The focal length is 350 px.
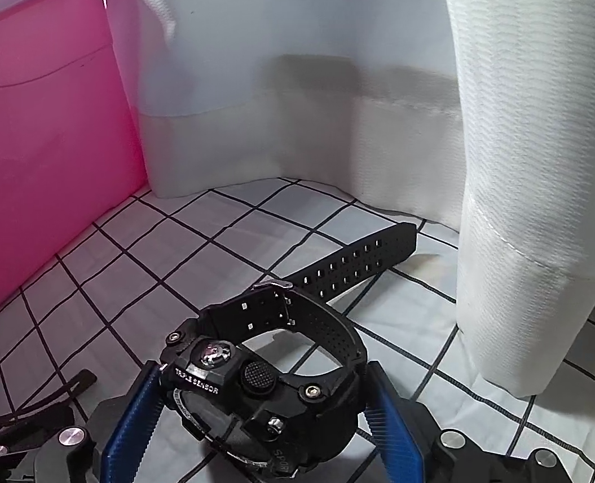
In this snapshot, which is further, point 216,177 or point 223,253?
point 216,177

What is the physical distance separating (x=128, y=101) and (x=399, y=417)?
0.824ft

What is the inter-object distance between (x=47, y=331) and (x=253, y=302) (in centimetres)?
13.9

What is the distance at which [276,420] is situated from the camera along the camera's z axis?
8.3cm

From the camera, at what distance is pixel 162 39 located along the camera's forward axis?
166mm

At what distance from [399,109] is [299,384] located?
0.148 meters

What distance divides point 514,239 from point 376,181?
12.4cm

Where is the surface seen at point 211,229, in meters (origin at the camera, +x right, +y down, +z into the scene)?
(-0.054, -0.008, 0.214)

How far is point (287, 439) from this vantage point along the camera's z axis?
0.277ft

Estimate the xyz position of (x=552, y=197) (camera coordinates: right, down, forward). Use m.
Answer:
(0.065, -0.013, 0.070)

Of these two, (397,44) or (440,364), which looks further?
(397,44)

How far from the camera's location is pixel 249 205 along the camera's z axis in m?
0.228

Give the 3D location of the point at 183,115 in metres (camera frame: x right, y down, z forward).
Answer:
(-0.070, -0.082, 0.204)

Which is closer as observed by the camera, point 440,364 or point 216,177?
point 440,364

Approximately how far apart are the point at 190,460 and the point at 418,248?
0.152 meters

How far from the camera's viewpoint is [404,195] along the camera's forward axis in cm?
20.0

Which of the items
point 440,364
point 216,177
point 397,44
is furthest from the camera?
point 216,177

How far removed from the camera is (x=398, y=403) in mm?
88

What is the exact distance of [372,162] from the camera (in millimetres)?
201

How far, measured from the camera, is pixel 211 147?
0.226 metres

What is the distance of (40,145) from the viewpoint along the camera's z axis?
0.572 ft

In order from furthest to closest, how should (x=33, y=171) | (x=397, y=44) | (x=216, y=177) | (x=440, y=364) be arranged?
(x=216, y=177)
(x=33, y=171)
(x=397, y=44)
(x=440, y=364)

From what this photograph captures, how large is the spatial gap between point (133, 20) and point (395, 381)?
0.242 m
